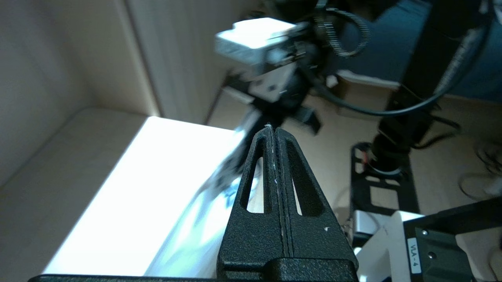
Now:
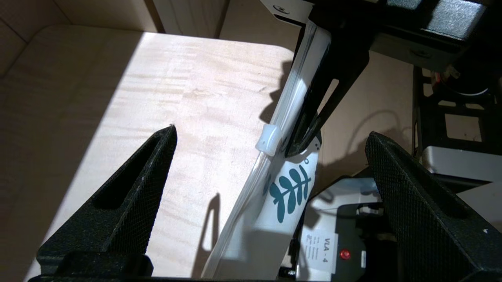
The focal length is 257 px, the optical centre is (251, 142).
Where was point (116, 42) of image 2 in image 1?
[130, 121]
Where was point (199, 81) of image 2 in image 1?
[181, 150]
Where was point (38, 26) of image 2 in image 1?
[79, 107]
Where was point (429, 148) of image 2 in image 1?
[357, 211]
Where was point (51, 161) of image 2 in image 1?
[72, 196]
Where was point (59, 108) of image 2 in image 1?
[84, 161]
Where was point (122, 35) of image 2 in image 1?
[134, 117]
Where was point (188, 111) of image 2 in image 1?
[170, 169]
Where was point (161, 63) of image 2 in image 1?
[158, 137]
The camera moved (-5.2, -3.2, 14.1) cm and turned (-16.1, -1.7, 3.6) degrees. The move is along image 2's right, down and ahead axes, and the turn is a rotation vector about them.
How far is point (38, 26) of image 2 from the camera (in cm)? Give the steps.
In image 1: (79, 107)
Lens distortion: small
Without the rotation = (79, 107) rotated by (16.1, 1.7, -3.6) degrees = (73, 42)
Disparity in x = 73 - 38 = 35 px
Pixels from centre = 73 - 251 = -178 px
Depth = (focal length * move right - pixels from centre * move ahead) / disparity = (257 * (-5.2) - (-178) * 14.1) / 35 = (-1336.4 - (-2509.8)) / 35 = 1173.4 / 35 = 33.5 cm
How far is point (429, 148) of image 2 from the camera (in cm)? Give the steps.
In image 1: (357, 211)
Lens distortion: small
Without the rotation = (357, 211) rotated by (16.1, 1.7, -3.6) degrees = (364, 131)
Disparity in x = 364 - 429 = -65 px
Pixels from centre = 364 - 251 = 113 px
Depth = (focal length * move right - pixels from centre * move ahead) / disparity = (257 * (-5.2) - 113 * 14.1) / (-65) = (-1336.4 - 1593.3) / (-65) = -2929.7 / (-65) = 45.1 cm
